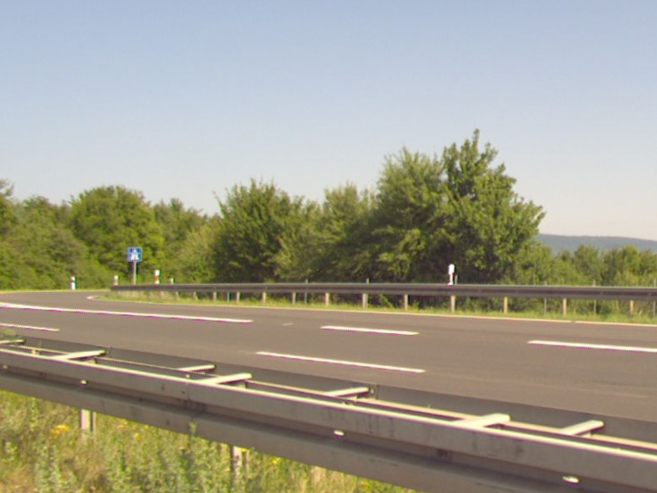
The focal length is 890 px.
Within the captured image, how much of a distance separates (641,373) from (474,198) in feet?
67.6

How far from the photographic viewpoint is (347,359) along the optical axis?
564 inches

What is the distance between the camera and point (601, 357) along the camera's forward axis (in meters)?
13.0

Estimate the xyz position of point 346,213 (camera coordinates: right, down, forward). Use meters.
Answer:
(0.80, -1.29, 35.72)

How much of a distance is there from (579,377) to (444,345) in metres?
4.52

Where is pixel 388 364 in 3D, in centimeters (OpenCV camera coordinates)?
(92, 171, 1337)

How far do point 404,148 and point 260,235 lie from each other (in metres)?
12.6

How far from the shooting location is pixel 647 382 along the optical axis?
1043 cm

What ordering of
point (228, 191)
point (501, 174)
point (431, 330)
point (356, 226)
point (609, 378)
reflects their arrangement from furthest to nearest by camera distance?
point (228, 191), point (356, 226), point (501, 174), point (431, 330), point (609, 378)

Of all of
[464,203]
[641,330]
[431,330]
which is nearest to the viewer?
[641,330]

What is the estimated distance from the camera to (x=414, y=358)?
45.2ft

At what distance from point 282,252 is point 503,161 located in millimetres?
13004

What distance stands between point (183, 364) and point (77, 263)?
69.6 metres

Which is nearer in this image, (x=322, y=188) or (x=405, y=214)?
(x=405, y=214)

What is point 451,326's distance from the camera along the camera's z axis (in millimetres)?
18918

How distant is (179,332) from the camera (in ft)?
65.0

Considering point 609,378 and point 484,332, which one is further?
point 484,332

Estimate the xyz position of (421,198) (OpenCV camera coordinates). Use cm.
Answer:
(330, -163, 3143)

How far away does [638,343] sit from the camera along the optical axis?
1434 centimetres

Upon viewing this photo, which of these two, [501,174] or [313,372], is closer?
[313,372]

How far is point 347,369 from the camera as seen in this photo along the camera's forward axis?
506 inches

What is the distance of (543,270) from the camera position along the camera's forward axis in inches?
1119

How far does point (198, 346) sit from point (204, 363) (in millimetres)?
2421
